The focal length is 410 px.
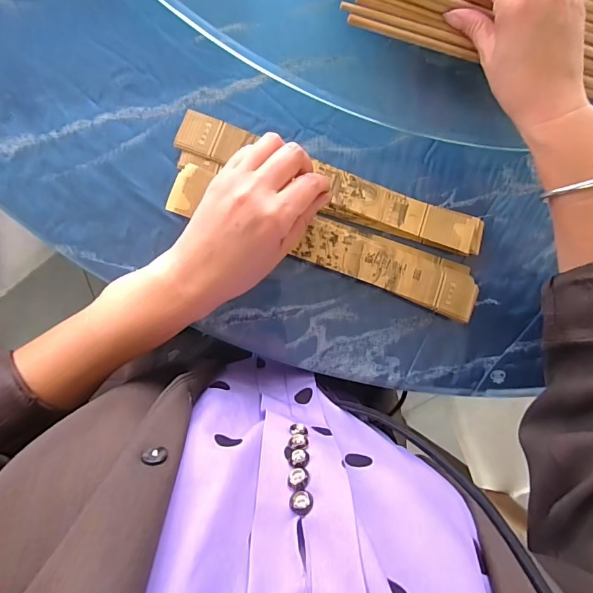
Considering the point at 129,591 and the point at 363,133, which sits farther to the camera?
the point at 363,133

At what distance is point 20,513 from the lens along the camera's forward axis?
0.655ft

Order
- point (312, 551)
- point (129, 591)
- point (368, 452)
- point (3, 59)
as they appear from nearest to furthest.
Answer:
point (129, 591)
point (312, 551)
point (368, 452)
point (3, 59)

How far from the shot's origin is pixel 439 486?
0.25m

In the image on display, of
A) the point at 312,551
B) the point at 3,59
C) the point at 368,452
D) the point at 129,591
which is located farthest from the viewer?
the point at 3,59

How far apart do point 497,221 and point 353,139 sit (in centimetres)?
15.6

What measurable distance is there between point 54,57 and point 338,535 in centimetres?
39.1

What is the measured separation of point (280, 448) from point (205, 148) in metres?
0.23

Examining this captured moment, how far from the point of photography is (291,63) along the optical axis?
343mm

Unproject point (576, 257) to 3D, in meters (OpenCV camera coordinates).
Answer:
(0.212, -0.031, 0.305)

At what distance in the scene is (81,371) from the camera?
30.4cm

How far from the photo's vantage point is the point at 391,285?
1.130ft

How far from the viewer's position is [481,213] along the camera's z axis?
37.5 cm

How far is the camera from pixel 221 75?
33.7 cm

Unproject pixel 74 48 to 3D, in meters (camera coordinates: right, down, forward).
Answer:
(-0.181, -0.204, 0.321)

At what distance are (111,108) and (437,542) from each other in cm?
36.6

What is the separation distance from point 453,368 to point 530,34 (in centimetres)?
26.8

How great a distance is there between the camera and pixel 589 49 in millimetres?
340

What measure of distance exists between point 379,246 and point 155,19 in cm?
27.1

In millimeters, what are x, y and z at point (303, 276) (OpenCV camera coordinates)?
(6, -20, 353)

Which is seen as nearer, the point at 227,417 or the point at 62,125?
the point at 227,417

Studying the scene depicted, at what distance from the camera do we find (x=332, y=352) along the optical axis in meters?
0.36

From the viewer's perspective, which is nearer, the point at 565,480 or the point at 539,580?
the point at 539,580
